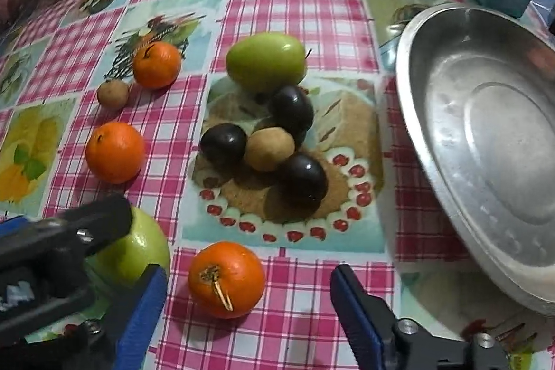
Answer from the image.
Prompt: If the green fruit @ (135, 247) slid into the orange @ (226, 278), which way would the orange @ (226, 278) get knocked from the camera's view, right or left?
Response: right

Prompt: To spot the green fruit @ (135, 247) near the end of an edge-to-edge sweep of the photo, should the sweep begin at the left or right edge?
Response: right

